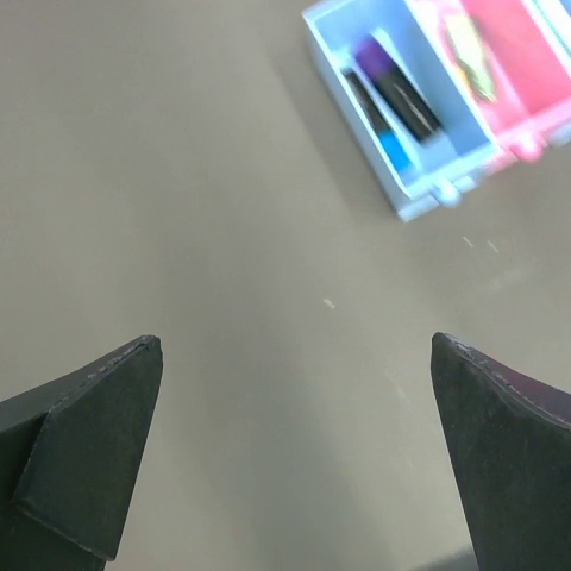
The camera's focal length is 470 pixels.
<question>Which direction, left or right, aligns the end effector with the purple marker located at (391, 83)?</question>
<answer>right</answer>
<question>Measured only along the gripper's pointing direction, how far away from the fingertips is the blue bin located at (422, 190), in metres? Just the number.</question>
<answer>0.202</answer>
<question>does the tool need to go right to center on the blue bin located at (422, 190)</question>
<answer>Yep</answer>
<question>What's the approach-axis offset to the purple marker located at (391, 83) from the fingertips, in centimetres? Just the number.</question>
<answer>31.6</answer>
